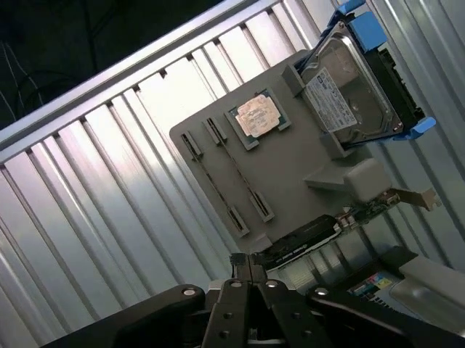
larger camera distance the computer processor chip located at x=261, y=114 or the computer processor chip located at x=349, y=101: computer processor chip located at x=261, y=114
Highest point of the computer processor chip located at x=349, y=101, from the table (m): 0.15
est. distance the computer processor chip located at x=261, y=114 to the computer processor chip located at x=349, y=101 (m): 0.11
